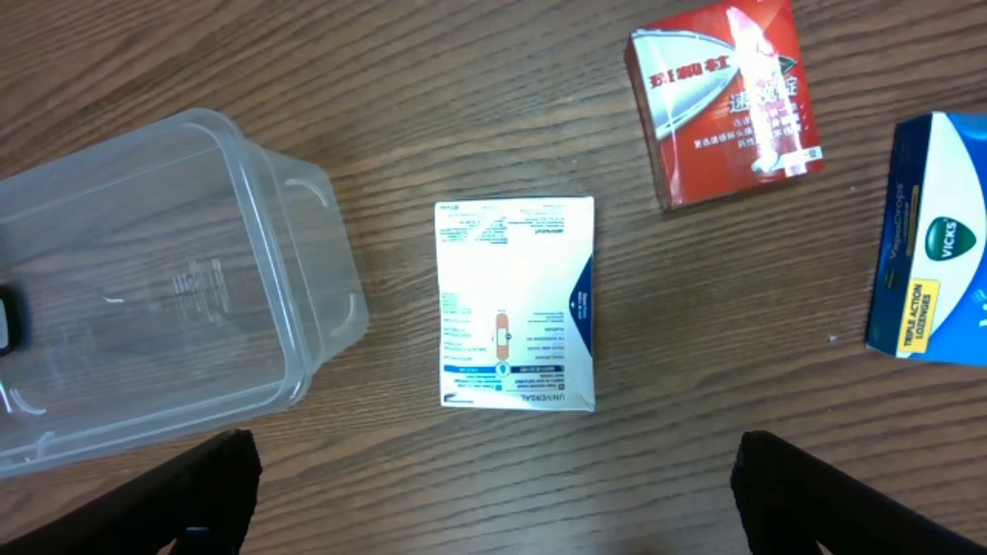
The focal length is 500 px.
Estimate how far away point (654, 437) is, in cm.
28.4
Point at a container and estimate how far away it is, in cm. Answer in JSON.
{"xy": [179, 278], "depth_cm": 32.9}
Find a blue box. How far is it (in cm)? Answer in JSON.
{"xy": [927, 326], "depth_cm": 22.8}
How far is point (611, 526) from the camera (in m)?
0.293
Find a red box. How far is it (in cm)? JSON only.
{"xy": [714, 59], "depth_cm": 23.2}
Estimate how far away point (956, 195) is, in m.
0.221
